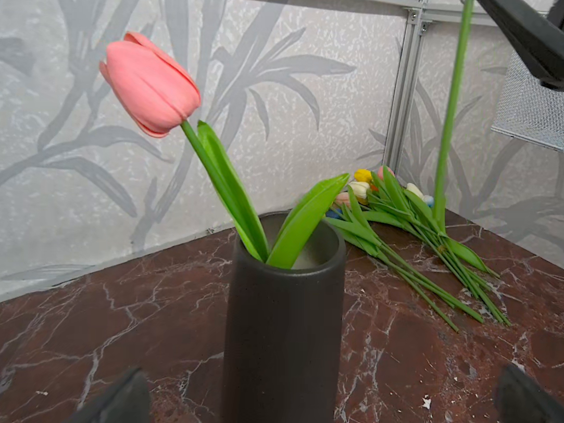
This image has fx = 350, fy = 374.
Input: Give the end-effector-frame move to the pink tulip @ (x=152, y=85), all three parts. Use centimeters. Digits only. Positive means right and down and forward.
Output: [-8.1, -5.2, 11.5]
Input: is the black vase @ (x=284, y=306) on the gripper's right side
Answer yes or no.
Output: No.
Input: How much reach is still needed along the approach axis to get level with the black vase @ (x=284, y=306), in centimeters? Digits only.
Output: 9.4
Input: Distance from the jaw tips to the leaf @ (x=304, y=217) along the approach axis, in centimeters? Digits only.
Output: 11.2
